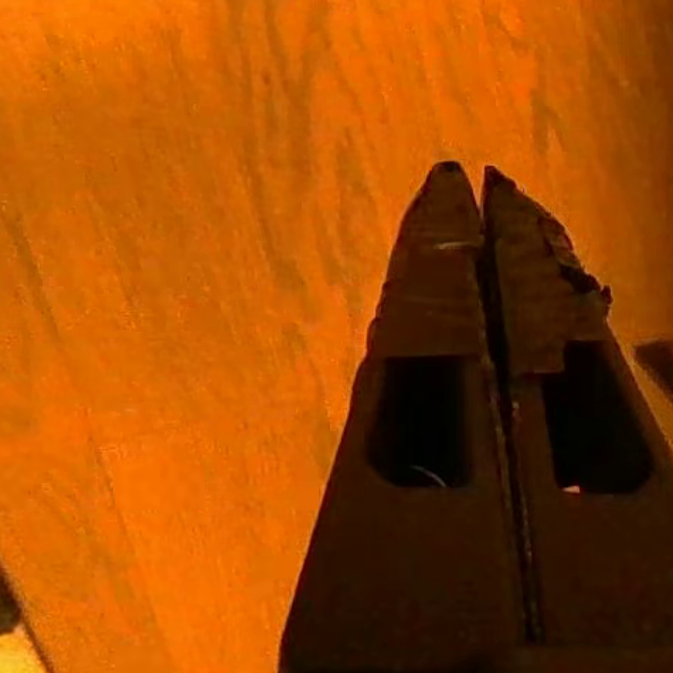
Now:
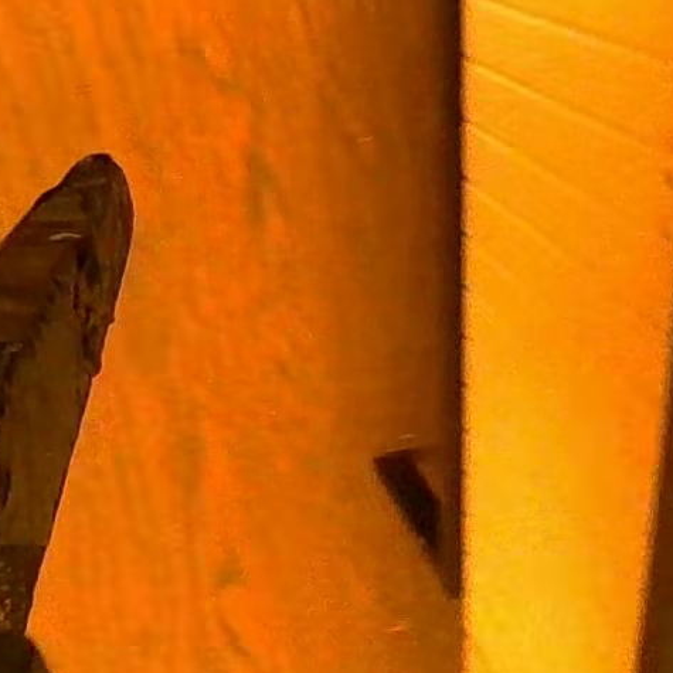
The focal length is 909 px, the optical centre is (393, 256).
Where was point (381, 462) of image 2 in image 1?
[645, 350]
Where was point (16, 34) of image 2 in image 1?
[373, 17]
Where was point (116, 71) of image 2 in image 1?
[440, 39]
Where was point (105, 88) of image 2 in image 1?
[433, 52]
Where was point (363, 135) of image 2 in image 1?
[623, 77]
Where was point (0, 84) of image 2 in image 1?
[362, 54]
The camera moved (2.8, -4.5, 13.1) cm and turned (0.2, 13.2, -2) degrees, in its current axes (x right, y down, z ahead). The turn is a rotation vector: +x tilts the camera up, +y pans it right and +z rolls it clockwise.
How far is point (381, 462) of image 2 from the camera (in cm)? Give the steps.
In image 1: (645, 350)
Lens distortion: small
Corrected for the turn = (645, 350) rotated by (-0.2, -13.2, 2) degrees = (426, 355)
Parallax in y = 355 − 462 = -107 px
Pixels from centre = 355 − 256 = 99 px
Depth = (focal length × move down − pixels from centre × move ahead) / parallax = (909 × (-4.5) − 99 × 13.1) / (-107) = (-4090.5 − 1296.9) / (-107) = -5387.4 / (-107) = 50.3 cm
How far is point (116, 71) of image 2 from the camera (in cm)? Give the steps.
In image 1: (440, 39)
Lens distortion: small
Corrected for the turn = (440, 39) rotated by (-0.2, -13.2, 2) degrees = (237, 37)
Parallax in x = 237 − 116 = 121 px
Pixels from centre = 237 − 393 = -156 px
Depth = (focal length × move right − pixels from centre × move ahead) / parallax = (909 × 2.8 − (-156) × 13.1) / 121 = (2545.2 − (-2043.6)) / 121 = 4588.8 / 121 = 37.9 cm
